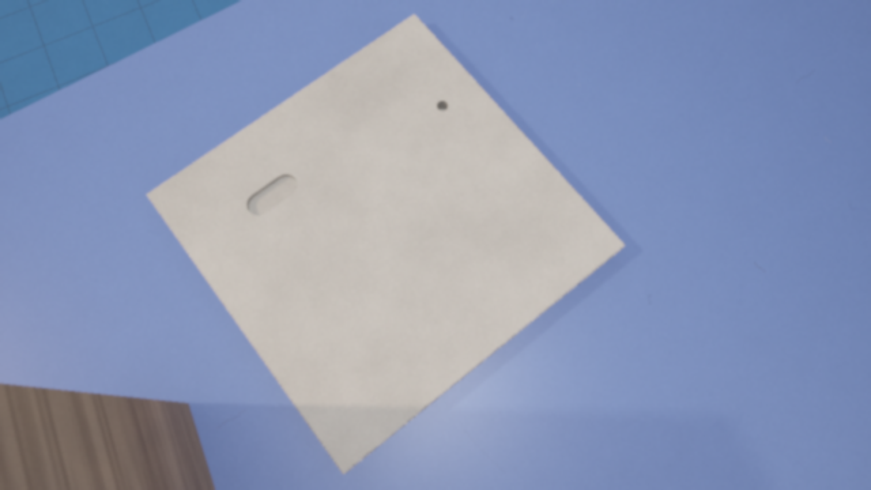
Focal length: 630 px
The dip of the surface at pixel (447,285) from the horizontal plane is 0°.
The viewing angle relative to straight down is 16°.
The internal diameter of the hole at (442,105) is 0.5 centimeters.
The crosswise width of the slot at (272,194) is 1.0 centimeters.
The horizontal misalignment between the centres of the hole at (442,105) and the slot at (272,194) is 8.2 centimeters.
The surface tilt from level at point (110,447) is 90°.
